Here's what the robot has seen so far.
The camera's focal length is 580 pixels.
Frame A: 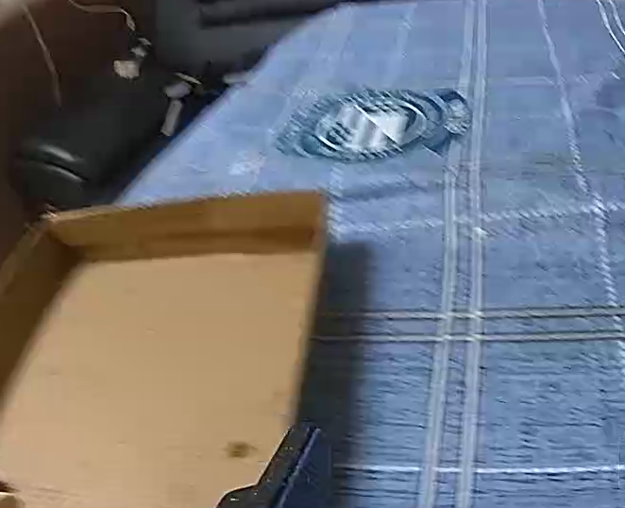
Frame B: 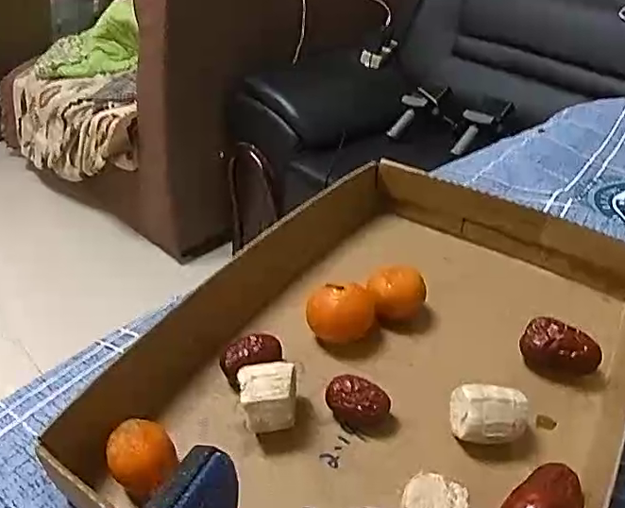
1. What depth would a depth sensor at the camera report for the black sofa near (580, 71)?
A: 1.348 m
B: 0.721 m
A: 1.348 m
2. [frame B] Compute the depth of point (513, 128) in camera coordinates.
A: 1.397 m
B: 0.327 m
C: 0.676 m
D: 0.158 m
A: 1.397 m
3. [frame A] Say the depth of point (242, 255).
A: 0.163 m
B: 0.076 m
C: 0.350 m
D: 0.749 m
C: 0.350 m
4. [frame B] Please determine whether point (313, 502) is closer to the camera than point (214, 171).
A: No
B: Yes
B: Yes
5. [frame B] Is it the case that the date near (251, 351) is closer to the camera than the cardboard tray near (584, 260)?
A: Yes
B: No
A: Yes
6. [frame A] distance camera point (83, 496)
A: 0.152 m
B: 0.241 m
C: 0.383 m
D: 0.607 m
B: 0.241 m
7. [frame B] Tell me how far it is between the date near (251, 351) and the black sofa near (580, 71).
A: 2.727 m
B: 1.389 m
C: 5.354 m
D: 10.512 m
B: 1.389 m
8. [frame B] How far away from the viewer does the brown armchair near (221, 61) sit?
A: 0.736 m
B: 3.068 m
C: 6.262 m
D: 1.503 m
D: 1.503 m
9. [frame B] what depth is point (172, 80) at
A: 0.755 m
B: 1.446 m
B: 1.446 m
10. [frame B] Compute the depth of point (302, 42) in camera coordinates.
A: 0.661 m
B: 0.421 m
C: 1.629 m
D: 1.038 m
C: 1.629 m
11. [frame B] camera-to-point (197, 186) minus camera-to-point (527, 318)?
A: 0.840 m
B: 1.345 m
B: 1.345 m
